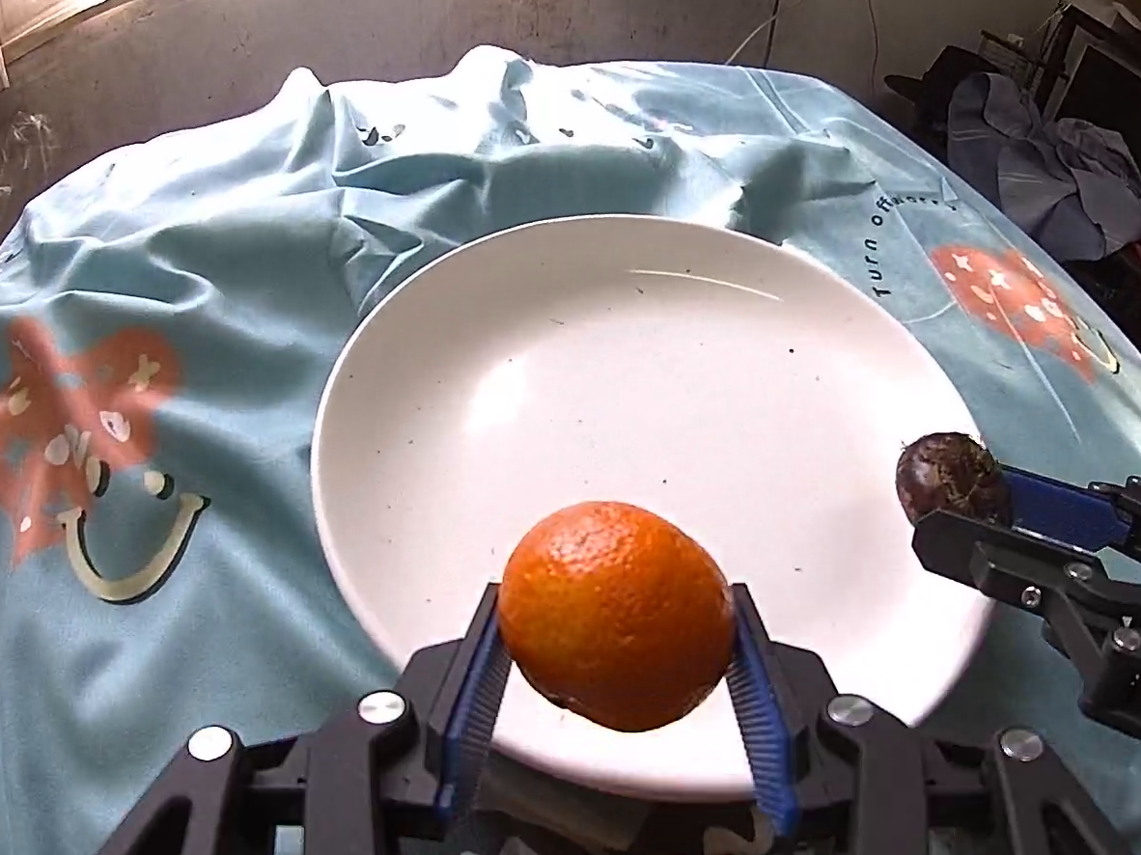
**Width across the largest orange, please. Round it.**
4 cm

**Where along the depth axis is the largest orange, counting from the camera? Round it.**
9 cm

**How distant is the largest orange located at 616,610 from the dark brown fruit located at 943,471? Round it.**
11 cm

